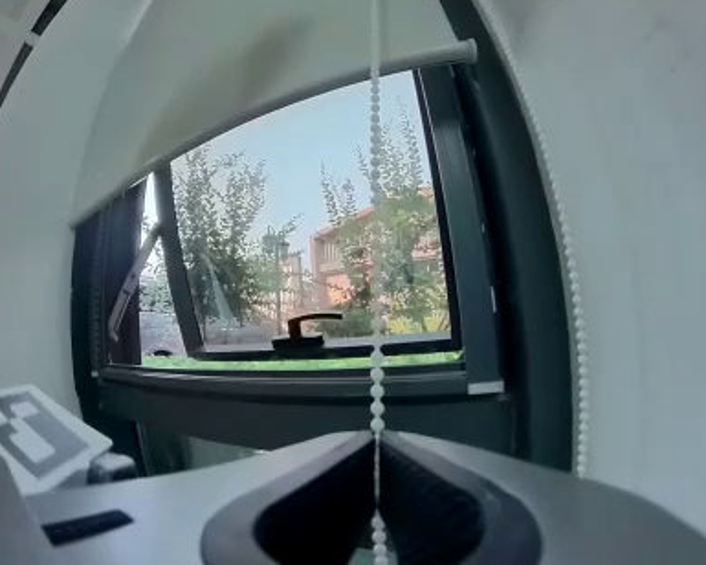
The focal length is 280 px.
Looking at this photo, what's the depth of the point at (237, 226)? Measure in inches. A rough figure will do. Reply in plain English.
The point at (237, 226) lies at roughly 23 in from the camera.
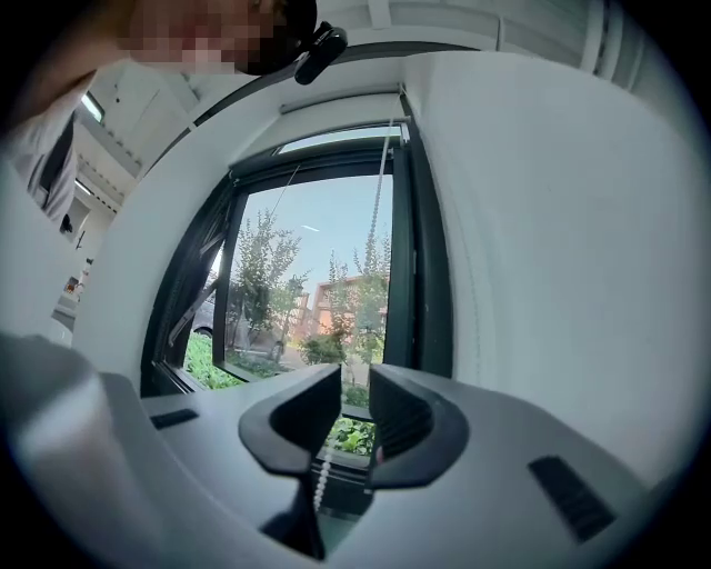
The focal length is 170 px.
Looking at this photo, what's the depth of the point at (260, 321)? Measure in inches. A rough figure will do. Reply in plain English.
The point at (260, 321) lies at roughly 20 in from the camera.
